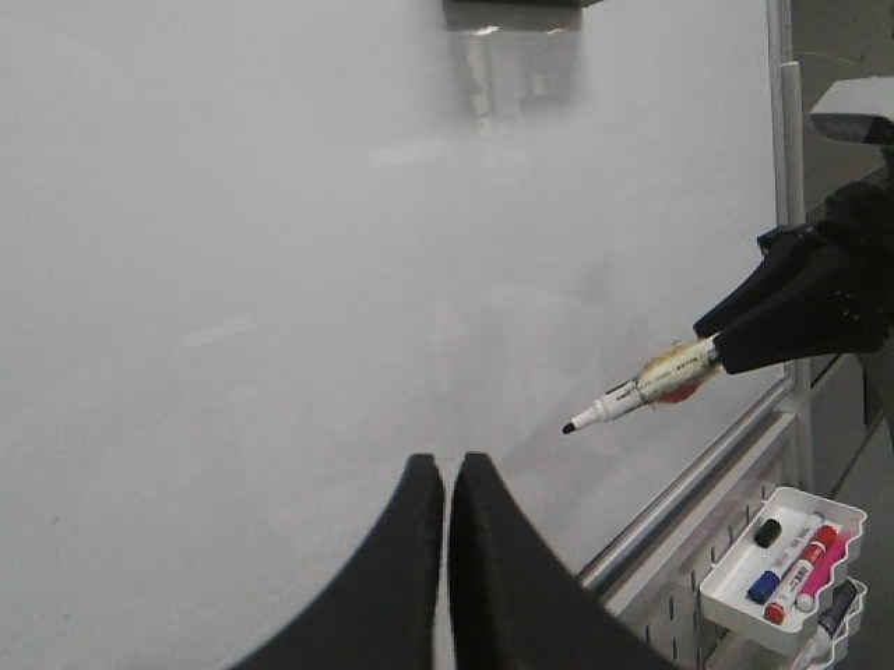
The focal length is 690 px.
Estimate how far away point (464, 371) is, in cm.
37.0
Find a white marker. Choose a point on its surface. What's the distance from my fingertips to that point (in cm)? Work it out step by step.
Where the fingertips would meet: pixel (445, 502), depth ≈ 11.6 cm
White marker: pixel (672, 376), depth ≈ 34.6 cm
Ahead = object depth - fingertip depth = 34.6 - 11.6 = 23.0 cm
Right of the fingertips ≈ 11.3 cm
Down from the fingertips ≈ 0.2 cm
Distance = √(ahead² + right² + down²) = √(23.0² + 11.3² + 0.2²) = 25.6 cm
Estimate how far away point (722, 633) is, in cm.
66.1
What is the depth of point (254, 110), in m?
0.28
